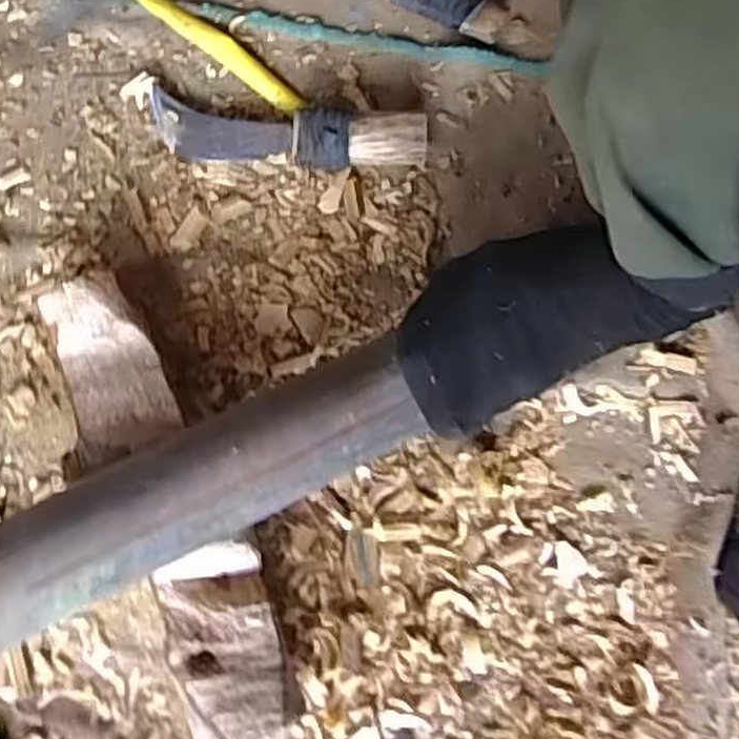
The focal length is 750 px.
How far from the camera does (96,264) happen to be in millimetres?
582

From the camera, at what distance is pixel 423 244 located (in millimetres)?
637

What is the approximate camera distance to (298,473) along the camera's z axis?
50.3 cm

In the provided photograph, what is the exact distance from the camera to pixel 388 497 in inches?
23.69

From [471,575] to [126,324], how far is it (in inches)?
11.93

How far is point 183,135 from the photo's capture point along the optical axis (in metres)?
0.608

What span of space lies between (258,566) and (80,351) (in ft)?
0.624

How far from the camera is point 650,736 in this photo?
2.027 feet

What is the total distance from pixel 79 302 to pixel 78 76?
0.231 metres

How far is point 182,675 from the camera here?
20.45 inches

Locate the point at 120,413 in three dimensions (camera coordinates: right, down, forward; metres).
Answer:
(-0.178, 0.026, 0.535)

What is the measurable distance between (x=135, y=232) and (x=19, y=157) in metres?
0.123

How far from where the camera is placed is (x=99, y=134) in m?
0.600

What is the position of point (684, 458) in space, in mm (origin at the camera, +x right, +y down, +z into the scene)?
(227, 50, 652)

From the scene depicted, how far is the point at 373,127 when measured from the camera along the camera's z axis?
598 millimetres

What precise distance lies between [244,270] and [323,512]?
18.9 centimetres

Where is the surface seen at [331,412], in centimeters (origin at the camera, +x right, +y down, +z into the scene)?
(-2.9, 2.0, 50.8)

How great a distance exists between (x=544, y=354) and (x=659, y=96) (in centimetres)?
31.7
